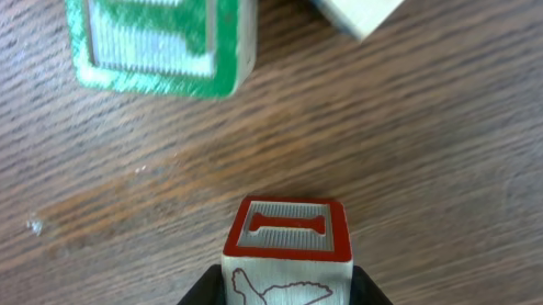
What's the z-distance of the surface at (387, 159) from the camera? around 0.099 metres
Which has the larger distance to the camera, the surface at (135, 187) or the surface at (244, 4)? the surface at (135, 187)
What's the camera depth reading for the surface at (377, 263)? around 0.112 metres
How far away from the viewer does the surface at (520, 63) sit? around 0.088 metres
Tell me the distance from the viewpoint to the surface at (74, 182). around 0.109 metres
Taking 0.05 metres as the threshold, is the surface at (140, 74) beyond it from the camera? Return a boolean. true
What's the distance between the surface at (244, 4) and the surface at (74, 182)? around 0.079 metres
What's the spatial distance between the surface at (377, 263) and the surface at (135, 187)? around 0.079 metres
